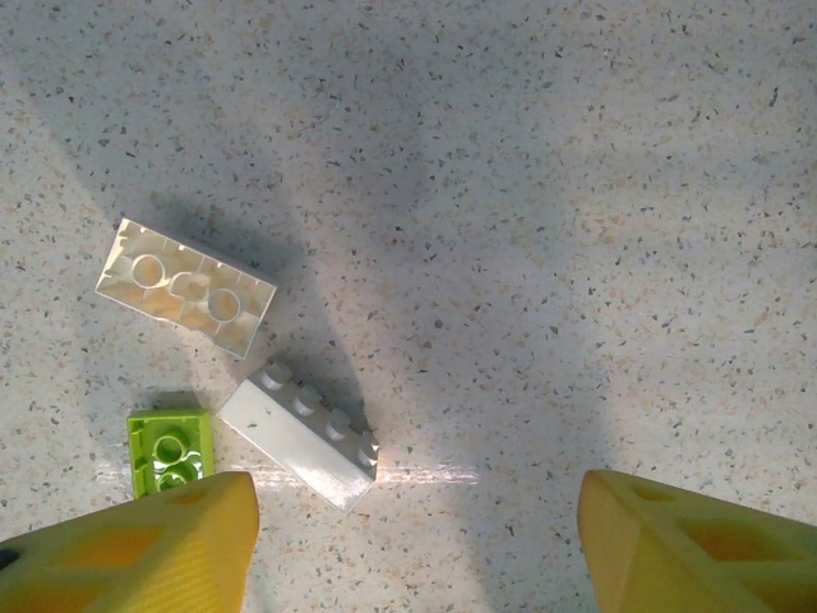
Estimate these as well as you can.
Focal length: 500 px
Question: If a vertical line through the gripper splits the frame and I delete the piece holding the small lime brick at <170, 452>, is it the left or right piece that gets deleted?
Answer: left

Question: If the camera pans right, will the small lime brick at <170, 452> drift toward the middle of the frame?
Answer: no

